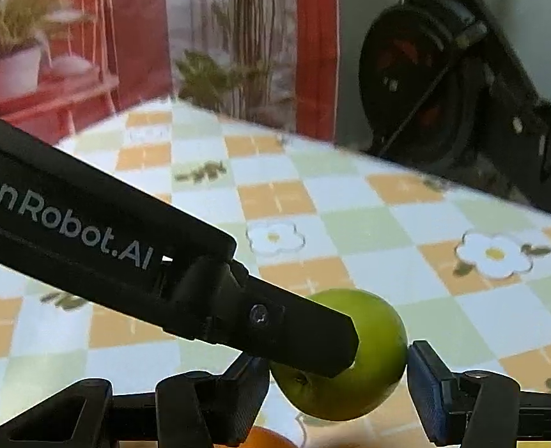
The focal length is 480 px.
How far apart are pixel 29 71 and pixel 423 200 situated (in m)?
0.785

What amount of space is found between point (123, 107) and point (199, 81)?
0.561 feet

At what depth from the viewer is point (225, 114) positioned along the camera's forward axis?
1043 mm

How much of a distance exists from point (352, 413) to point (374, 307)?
3.2cm

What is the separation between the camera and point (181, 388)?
0.093 metres

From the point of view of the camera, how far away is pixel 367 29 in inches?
55.45

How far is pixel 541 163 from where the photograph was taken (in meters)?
0.861

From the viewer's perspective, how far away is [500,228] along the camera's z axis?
1.112 ft

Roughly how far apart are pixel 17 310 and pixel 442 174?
3.746ft

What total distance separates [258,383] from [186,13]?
3.006ft

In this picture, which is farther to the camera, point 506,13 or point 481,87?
point 506,13

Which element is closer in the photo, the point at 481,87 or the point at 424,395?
the point at 424,395

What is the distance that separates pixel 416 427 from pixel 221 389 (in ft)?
0.468

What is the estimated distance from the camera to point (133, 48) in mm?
883

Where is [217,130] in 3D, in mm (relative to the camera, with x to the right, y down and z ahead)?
(-65, -101, 510)

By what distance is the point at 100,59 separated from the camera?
2.823ft

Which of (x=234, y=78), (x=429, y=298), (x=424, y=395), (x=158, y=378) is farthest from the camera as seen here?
(x=234, y=78)

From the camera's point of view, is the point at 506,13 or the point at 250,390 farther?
the point at 506,13

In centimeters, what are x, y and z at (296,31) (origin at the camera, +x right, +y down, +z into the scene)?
(3.8, -42.7, 100.2)

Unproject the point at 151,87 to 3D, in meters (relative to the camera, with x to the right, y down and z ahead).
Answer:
(-0.261, -0.280, 0.943)

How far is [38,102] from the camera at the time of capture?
84.1 cm

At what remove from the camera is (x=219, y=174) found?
42.3 centimetres

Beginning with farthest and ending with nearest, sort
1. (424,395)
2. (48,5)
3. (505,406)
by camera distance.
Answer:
(48,5), (424,395), (505,406)
